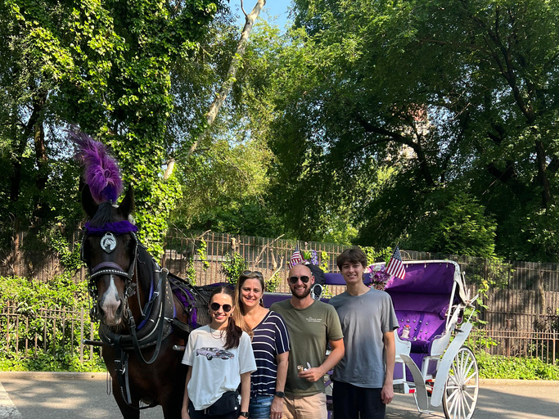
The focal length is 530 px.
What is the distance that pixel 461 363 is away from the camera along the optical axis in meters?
8.17

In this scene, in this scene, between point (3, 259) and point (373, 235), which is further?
point (373, 235)

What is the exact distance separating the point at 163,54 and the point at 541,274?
12.9 m

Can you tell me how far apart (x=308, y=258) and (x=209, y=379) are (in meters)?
6.41

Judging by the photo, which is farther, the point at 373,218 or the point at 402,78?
the point at 373,218

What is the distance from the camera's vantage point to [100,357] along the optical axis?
10935 millimetres

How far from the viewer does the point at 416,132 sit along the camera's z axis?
2312cm

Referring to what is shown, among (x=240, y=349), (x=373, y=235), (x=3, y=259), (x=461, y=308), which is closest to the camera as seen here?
(x=240, y=349)

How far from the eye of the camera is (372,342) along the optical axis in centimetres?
445

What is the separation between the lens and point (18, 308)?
34.9 ft

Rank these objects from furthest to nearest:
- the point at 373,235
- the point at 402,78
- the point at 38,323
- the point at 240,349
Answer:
the point at 373,235
the point at 402,78
the point at 38,323
the point at 240,349

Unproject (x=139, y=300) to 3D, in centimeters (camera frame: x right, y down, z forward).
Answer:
(-113, 74, 427)

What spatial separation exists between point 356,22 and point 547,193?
31.0 ft

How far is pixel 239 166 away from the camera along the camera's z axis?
19.6 meters

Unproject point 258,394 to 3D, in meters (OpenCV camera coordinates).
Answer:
(-0.16, 1.34, 3.87)

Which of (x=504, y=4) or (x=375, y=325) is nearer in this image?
(x=375, y=325)

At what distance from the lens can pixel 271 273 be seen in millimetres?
15584

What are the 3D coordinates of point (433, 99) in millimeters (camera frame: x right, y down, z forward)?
(6114, -4377, 21314)

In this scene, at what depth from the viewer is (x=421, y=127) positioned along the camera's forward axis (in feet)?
76.9

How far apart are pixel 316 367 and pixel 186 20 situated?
43.0 feet

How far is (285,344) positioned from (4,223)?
49.7ft

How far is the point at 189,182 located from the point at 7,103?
6.76 meters

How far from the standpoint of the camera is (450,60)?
1897cm
